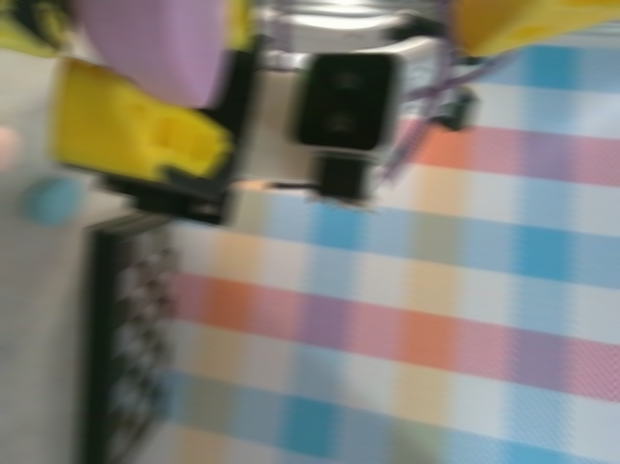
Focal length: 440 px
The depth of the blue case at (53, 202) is 0.43 m.
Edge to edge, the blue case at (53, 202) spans 0.06 m.
